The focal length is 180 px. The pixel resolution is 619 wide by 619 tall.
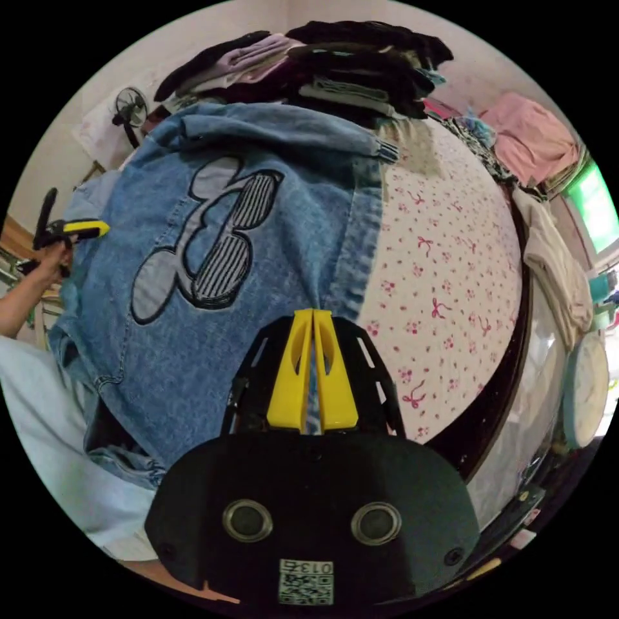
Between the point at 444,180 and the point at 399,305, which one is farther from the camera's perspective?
the point at 444,180

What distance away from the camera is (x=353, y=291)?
0.192 meters

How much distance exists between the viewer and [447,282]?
20.7 cm

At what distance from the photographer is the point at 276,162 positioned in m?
0.232

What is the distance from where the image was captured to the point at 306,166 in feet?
0.737

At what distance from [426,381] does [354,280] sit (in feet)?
0.496

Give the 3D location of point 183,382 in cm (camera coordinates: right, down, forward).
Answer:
(-15.4, 8.2, 17.6)

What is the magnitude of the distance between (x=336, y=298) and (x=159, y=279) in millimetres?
242

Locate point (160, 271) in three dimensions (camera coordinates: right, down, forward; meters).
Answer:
(-0.213, -0.062, 0.200)

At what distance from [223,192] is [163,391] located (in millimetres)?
296

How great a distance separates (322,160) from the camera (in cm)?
21.0

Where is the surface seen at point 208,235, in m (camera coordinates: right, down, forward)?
(-0.139, -0.107, 0.209)

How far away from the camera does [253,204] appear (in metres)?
0.216

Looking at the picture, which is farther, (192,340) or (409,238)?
(409,238)

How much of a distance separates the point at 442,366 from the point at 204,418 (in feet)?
0.973

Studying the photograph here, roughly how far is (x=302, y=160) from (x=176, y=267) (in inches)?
9.58

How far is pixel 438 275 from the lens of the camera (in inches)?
8.20

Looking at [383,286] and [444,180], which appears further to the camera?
[444,180]

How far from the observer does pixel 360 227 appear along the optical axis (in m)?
0.205

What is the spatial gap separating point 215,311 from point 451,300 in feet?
0.989

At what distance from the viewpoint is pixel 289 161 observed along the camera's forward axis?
22.9 centimetres
